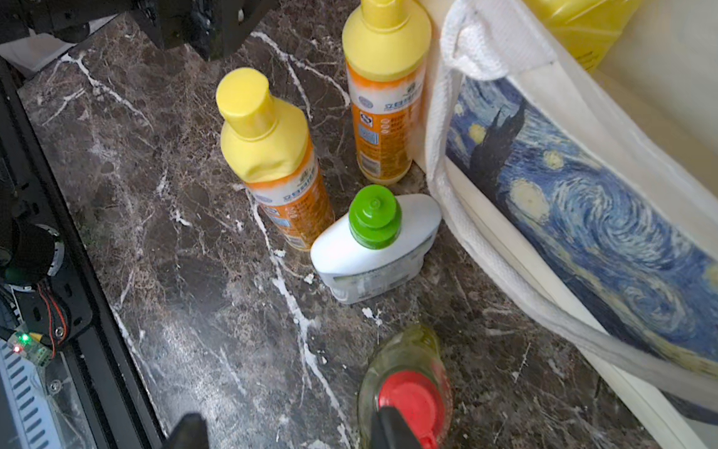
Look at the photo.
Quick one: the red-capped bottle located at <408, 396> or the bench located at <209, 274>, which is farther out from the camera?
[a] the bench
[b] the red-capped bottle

[a] the bench

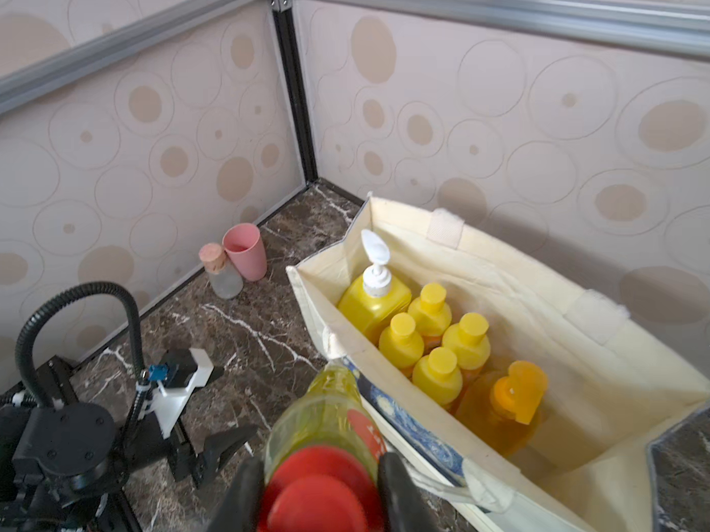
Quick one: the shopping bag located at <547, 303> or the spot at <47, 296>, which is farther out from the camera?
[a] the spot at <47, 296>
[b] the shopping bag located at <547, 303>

[a] the spot at <47, 296>

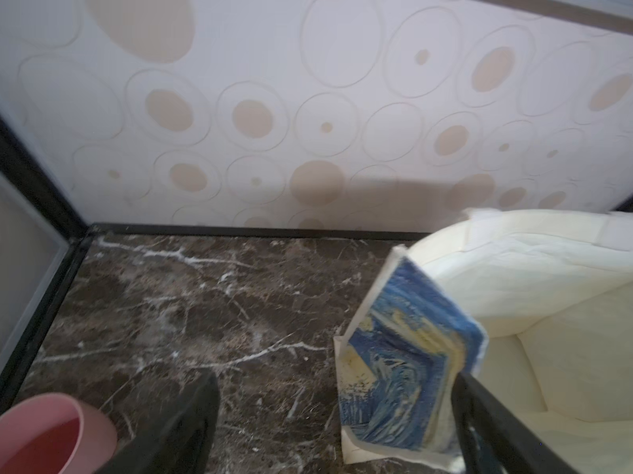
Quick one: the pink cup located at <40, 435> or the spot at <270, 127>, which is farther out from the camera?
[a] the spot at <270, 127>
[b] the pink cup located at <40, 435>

[a] the spot at <270, 127>

